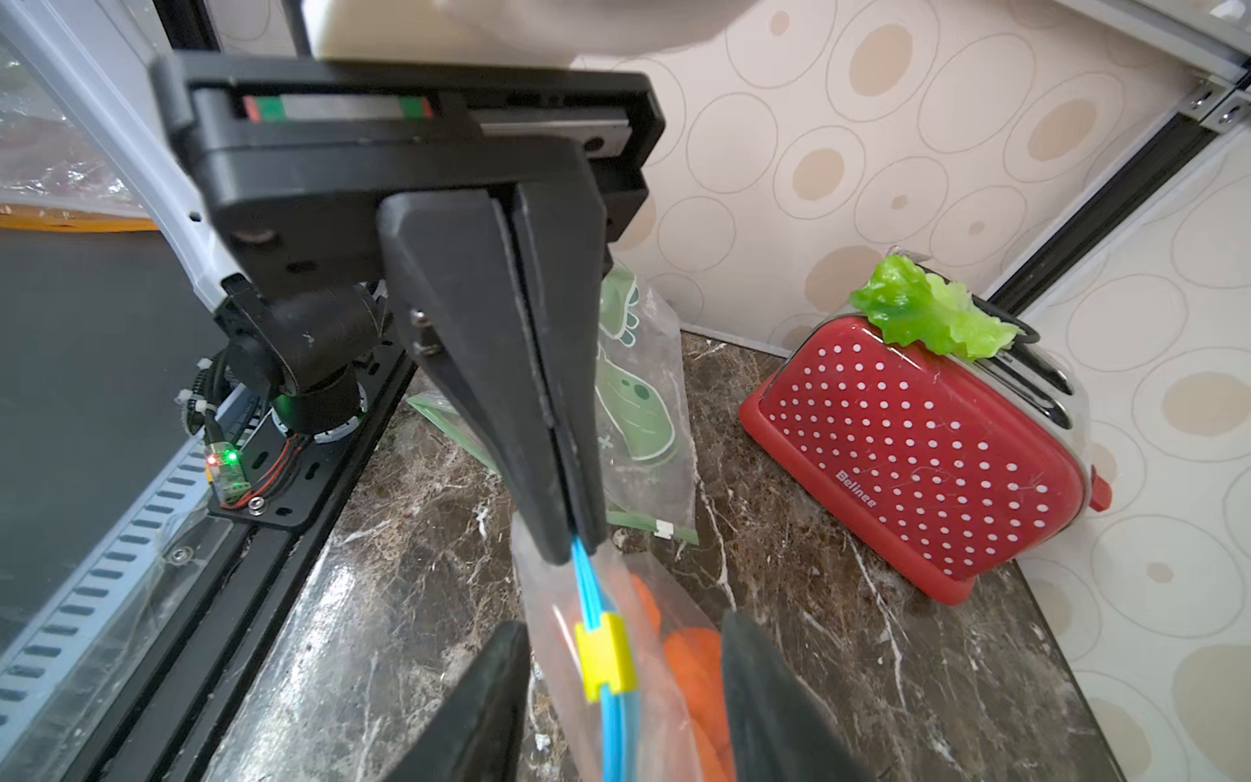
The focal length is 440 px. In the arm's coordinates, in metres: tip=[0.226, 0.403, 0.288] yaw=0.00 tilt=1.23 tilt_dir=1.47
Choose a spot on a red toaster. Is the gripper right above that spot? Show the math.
Red toaster: at (932, 446)
Where the gripper would land: (626, 637)
Error right in the image ~ 0.310 m
Error up in the image ~ 0.201 m
Image right, in the arm's axes = (cos(yaw), sin(yaw)) = (cos(0.00), sin(0.00)) = (1.000, 0.000)
Image up, in the arm's axes = (-sin(yaw), cos(yaw)) = (0.000, 1.000)
Move = error right * image right + error up * image up = 0.310 * (1.000, 0.000) + 0.201 * (0.000, 1.000) = (0.310, 0.201) m
New position = tip + move = (0.226, 0.403) + (0.310, 0.201) = (0.536, 0.604) m
Distance to move = sqrt(0.310**2 + 0.201**2) = 0.369 m
Lined up (within 0.02 m)? 0.369 >= 0.02, so no
